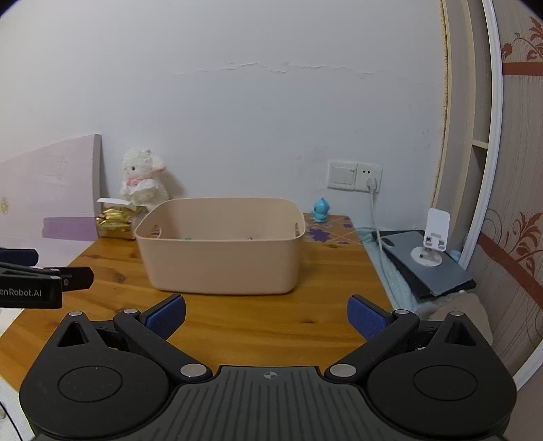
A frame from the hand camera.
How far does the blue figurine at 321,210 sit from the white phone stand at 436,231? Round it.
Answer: About 34 cm
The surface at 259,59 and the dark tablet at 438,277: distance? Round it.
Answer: About 79 cm
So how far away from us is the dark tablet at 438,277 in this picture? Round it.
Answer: About 56 cm
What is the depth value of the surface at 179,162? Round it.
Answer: About 76 cm
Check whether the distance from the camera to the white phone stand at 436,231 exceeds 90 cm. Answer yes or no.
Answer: No
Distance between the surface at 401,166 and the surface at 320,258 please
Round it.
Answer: About 45 cm
